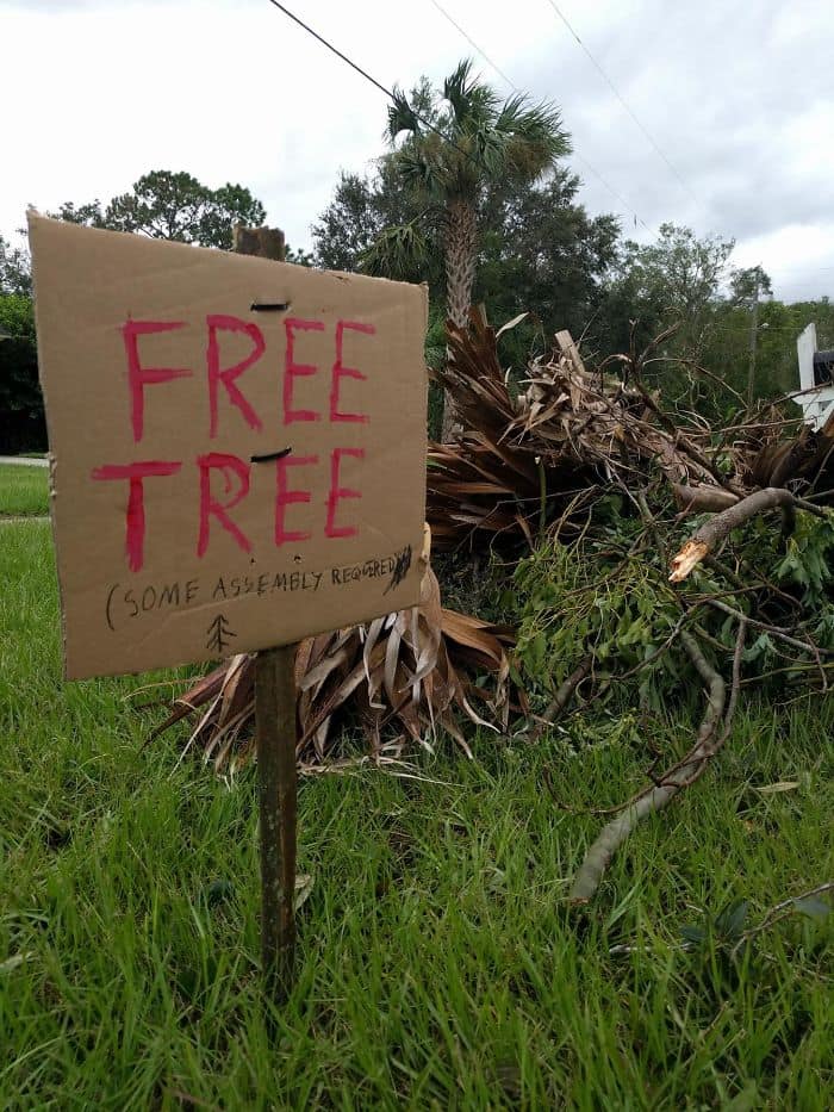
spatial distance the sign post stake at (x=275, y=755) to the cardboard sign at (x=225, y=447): 0.4 meters
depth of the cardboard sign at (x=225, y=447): 1.2 meters
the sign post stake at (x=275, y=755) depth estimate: 1.4 meters
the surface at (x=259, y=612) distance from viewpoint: 1.3 meters
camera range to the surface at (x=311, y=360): 1.3 meters
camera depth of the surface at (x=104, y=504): 1.2 meters
